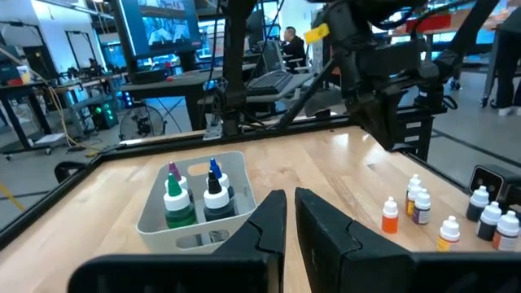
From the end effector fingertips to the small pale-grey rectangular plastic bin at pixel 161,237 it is 0.21 m.
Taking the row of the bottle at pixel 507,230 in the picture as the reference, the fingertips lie above it.
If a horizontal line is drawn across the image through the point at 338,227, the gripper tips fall above it.
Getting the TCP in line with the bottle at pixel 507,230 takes 0.26 m to the right and 0.13 m down.
